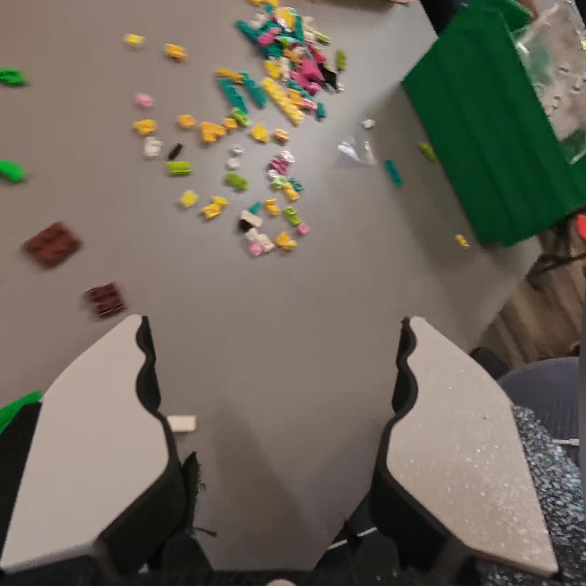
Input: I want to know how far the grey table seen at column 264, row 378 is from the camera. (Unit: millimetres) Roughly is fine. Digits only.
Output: 260
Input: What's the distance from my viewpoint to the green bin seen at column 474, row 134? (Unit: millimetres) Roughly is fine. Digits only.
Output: 546
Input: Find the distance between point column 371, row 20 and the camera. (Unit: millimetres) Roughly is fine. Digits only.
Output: 600
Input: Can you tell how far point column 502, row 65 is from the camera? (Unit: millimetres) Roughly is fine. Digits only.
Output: 504
